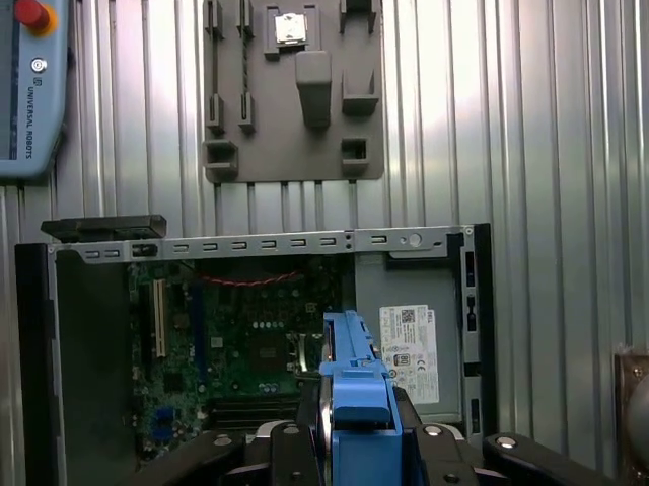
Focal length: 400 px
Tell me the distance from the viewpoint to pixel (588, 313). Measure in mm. I'd estimate 466 mm.
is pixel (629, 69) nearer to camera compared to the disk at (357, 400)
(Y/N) N
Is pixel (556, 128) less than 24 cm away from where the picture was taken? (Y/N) N
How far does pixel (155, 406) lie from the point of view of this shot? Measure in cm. 45.4 cm.
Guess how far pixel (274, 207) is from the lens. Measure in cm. 47.1 cm or so.
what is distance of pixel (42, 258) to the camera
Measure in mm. 303 mm from the camera.
